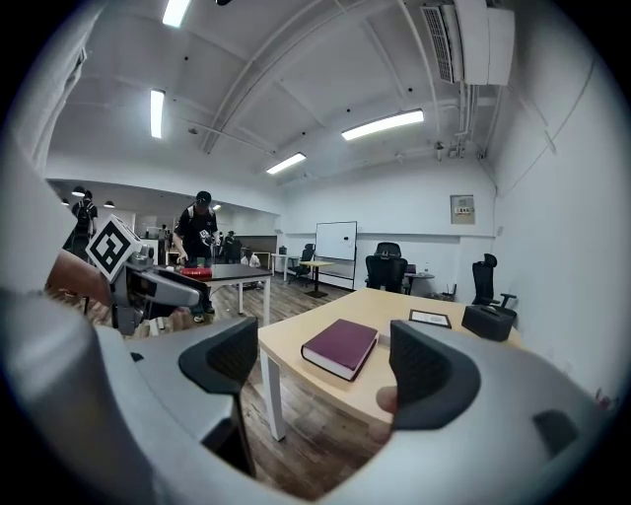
depth at pixel column 347, row 248: 11.0 ft
depth at the wooden table near column 389, row 304: 2.7 ft
pixel column 358, row 344–the wooden table near column 389, row 304 distance: 1.8 ft
proximity winner pixel column 307, row 118 vs the maroon book near column 341, row 345: the maroon book near column 341, row 345
measured depth of pixel column 358, row 344: 1.2 ft
pixel column 354, row 127 depth value: 5.8 ft
farther from lens, pixel column 260, row 166 or pixel column 441, row 321: pixel column 260, row 166
